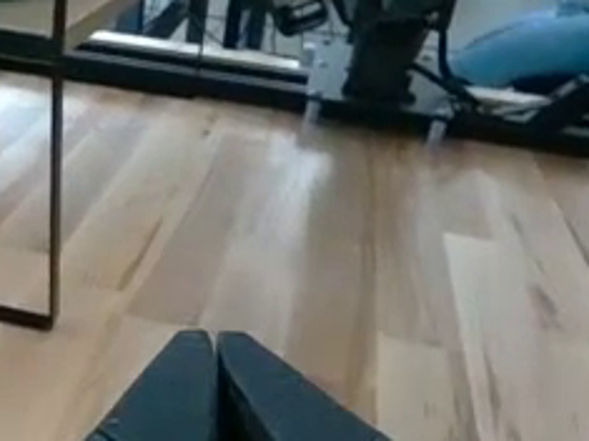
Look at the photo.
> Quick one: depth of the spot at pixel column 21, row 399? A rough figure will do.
About 33 centimeters
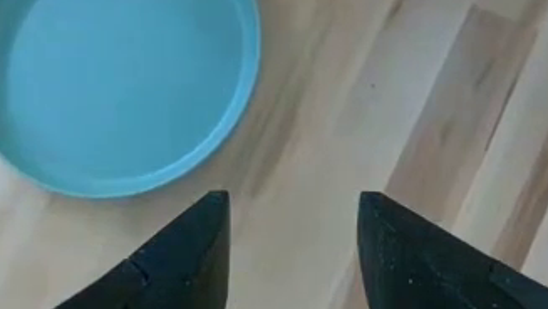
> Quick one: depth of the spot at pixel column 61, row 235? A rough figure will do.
About 33 centimeters
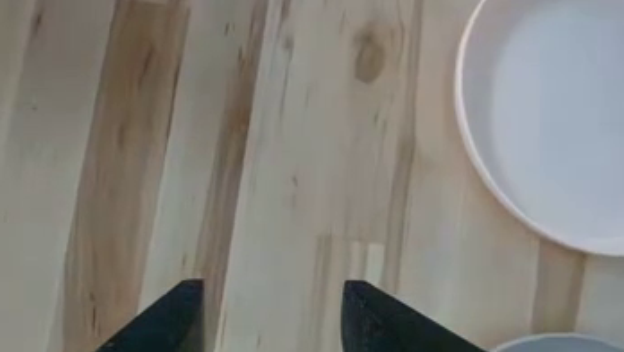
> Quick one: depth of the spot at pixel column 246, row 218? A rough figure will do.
About 33 centimeters
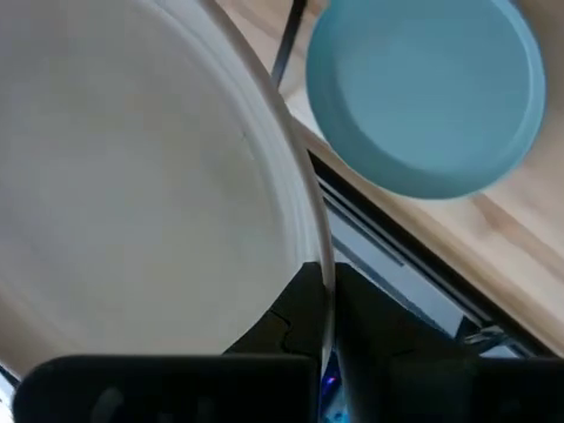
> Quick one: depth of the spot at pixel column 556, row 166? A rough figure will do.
About 27 centimeters
